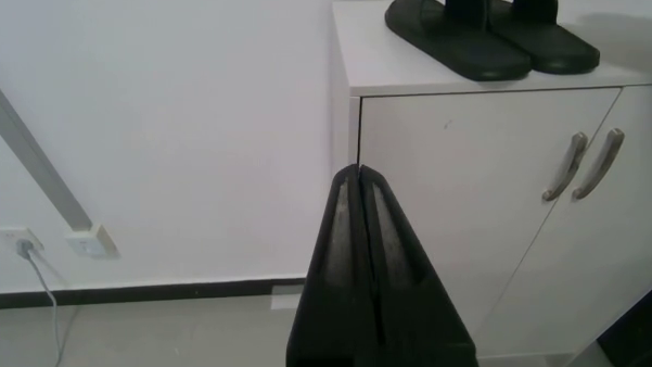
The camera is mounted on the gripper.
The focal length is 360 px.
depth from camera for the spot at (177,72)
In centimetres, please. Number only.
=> 62.6
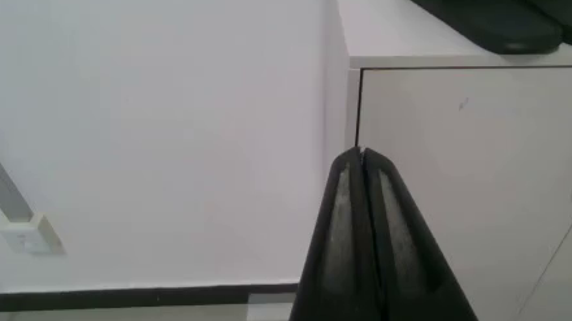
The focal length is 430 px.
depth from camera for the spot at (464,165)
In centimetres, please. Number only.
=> 40.6
